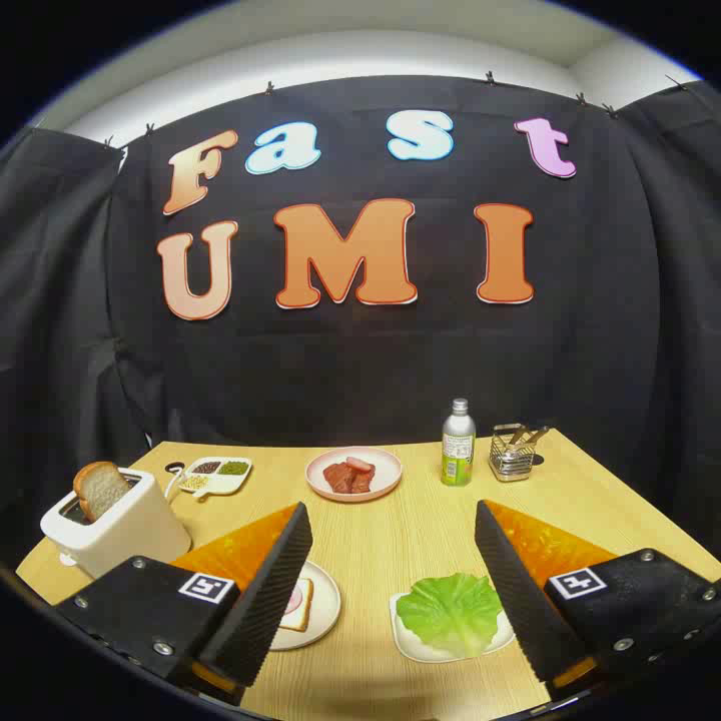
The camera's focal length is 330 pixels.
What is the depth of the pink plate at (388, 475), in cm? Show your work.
Physical span ≈ 20.3 cm
Opposite edges: (306, 474), (401, 474)
Span in the image = 401 - 306 = 95 px
Depth = focal length * physical span / span in the image = 330 * 20.3 / 95 = 70.5 cm
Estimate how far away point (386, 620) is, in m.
0.297
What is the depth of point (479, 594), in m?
0.324
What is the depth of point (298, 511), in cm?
13.1
